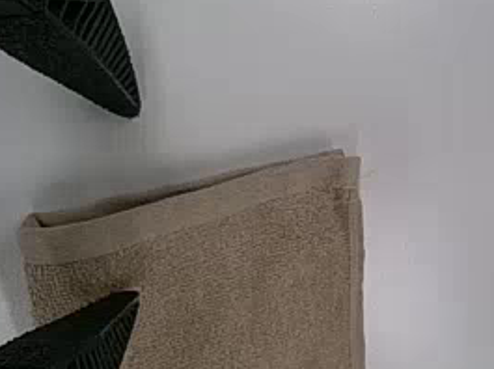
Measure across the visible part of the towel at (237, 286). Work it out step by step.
Actual span ≈ 17.3 cm
Edge pixels: (31, 290), (361, 285)
Apparent span = sqrt((361 - 31)^2 + (290 - 285)^2) = 330 px
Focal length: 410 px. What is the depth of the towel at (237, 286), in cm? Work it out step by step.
Depth = focal length * actual span / apparent span = 410 * 17.3 / 330 = 21.5 cm
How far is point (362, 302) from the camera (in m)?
0.256
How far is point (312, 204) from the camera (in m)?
0.222
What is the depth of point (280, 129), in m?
0.210
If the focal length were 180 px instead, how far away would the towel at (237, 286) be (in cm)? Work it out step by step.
Depth = focal length * actual span / apparent span = 180 * 17.3 / 330 = 9.4 cm
